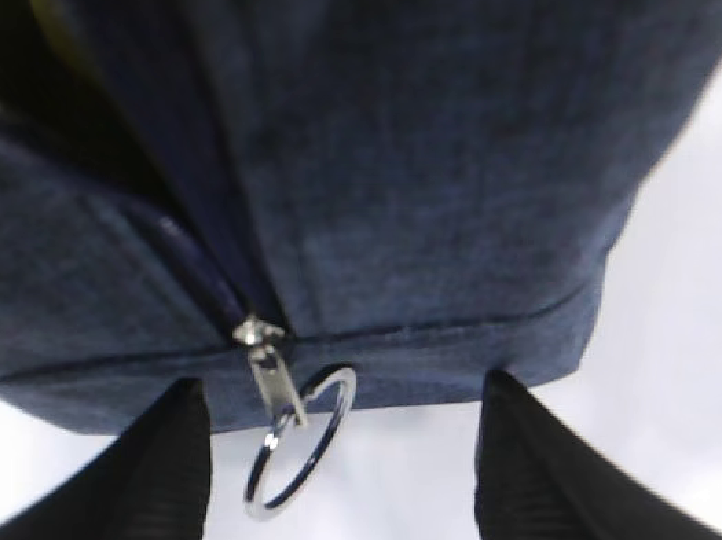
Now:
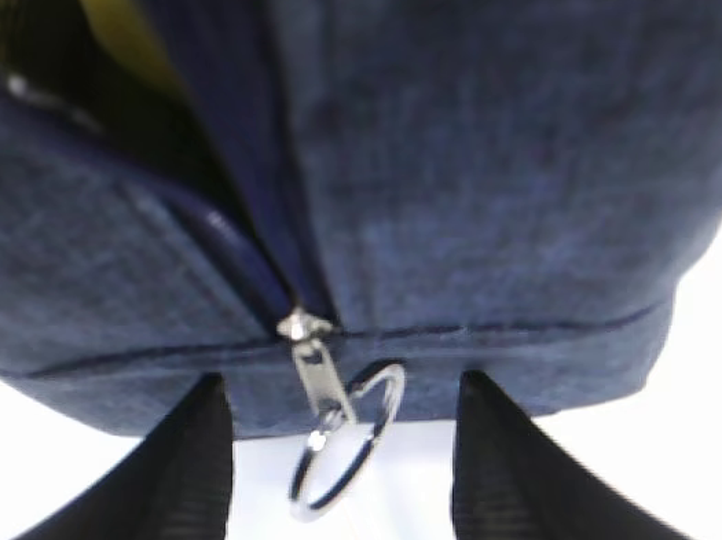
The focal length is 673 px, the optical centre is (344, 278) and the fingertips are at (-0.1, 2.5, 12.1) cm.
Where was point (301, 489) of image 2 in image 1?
[257, 490]
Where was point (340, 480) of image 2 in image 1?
[295, 479]
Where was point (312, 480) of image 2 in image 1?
[268, 480]
